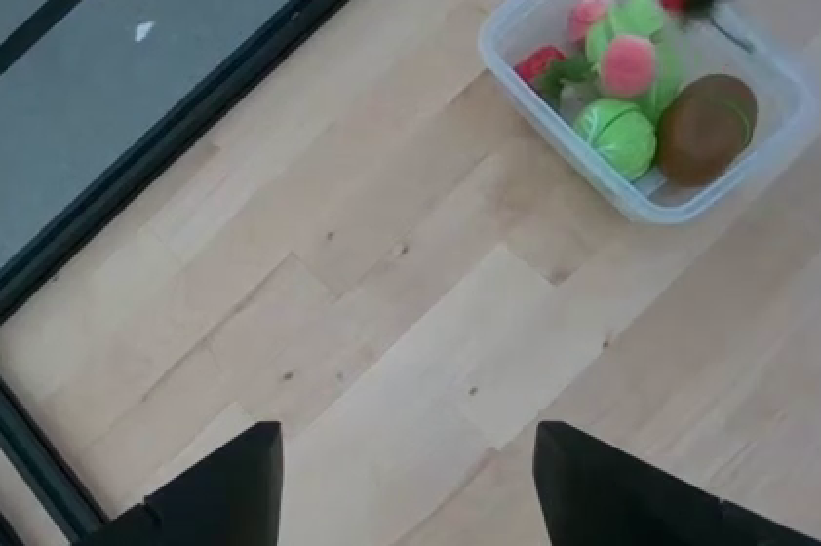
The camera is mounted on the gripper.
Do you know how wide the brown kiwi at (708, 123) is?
0.065 m
